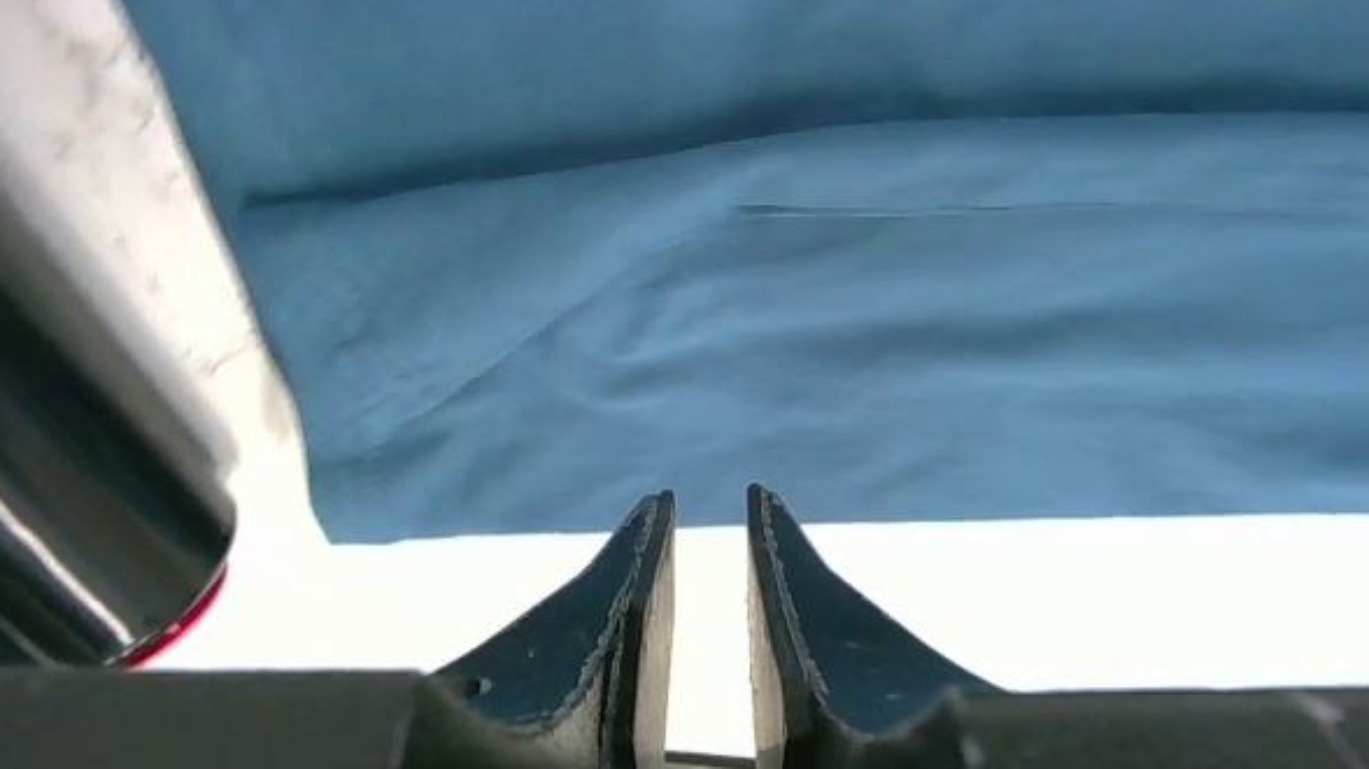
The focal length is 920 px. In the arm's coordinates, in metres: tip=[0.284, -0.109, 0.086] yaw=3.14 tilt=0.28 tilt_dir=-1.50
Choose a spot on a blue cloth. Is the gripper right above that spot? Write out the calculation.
Blue cloth: at (897, 175)
Going straight down, the gripper lands at: (715, 290)
Offset right in the picture ≈ 0.039 m
Offset up in the picture ≈ 0.029 m
Picture right, in the arm's axes = (cos(yaw), sin(yaw)) = (cos(3.14), sin(3.14)) = (-1.000, 0.002)
Picture up, in the arm's axes = (-sin(yaw), cos(yaw)) = (-0.002, -1.000)
Move = offset right * picture right + offset up * picture up = 0.039 * (-1.000, 0.002) + 0.029 * (-0.002, -1.000) = (-0.039, -0.029) m
New position = tip + move = (0.284, -0.109) + (-0.039, -0.029) = (0.245, -0.138) m
Distance to move = sqrt((-0.039)^2 + (-0.029)^2) = 0.049 m
Lined up (within 0.02 m)? 0.049 >= 0.02, so no
